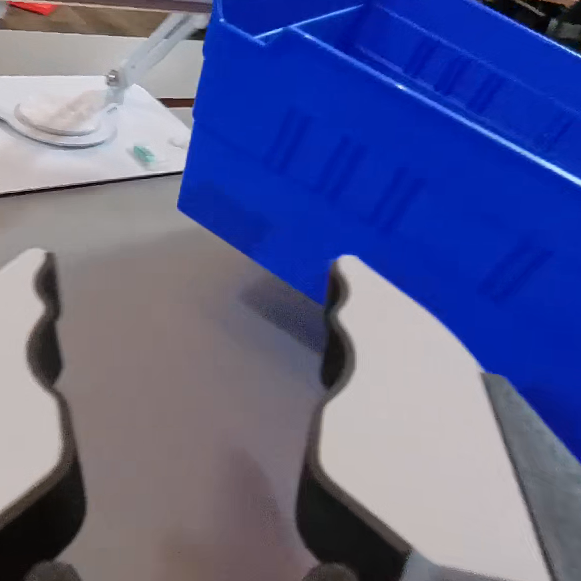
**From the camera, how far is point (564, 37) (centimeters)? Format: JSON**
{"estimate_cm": 329.9}

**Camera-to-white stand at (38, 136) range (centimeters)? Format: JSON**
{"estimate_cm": 36.8}

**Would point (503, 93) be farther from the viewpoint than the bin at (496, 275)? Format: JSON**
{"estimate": true}

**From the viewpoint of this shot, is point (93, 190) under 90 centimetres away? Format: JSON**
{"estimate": true}

